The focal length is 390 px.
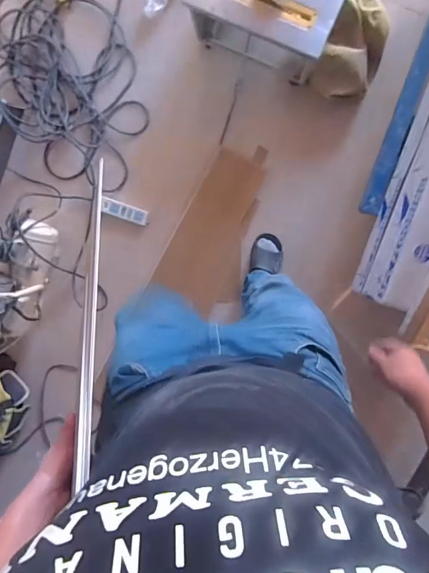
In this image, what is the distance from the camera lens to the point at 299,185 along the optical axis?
1.521 meters

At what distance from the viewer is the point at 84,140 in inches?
55.06

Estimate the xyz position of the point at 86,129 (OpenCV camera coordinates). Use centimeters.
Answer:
(-46.2, -56.7, 139.2)

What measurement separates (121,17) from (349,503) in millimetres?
1596

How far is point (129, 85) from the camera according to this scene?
136.8cm

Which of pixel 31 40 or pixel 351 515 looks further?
pixel 31 40

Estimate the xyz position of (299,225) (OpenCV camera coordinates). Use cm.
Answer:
(33.9, -24.8, 155.0)

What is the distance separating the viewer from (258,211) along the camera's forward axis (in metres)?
1.563

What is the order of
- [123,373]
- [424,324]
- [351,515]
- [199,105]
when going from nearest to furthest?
1. [351,515]
2. [123,373]
3. [424,324]
4. [199,105]

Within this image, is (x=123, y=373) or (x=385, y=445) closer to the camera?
(x=123, y=373)

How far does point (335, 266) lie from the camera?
1.475 metres

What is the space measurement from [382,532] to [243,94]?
1437mm

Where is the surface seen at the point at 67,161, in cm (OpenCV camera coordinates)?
(-53.9, -46.1, 142.2)

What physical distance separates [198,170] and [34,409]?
1141 millimetres

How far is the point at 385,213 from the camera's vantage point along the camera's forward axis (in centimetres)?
108.7

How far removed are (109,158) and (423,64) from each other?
1.050 m

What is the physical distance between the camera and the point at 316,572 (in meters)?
0.199

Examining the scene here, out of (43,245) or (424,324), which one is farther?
(43,245)

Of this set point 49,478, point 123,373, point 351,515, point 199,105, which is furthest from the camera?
point 199,105

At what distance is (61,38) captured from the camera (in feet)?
4.468

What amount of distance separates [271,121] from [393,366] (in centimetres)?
111.4

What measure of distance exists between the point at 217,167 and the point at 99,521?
143.0 centimetres

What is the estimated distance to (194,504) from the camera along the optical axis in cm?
24.7
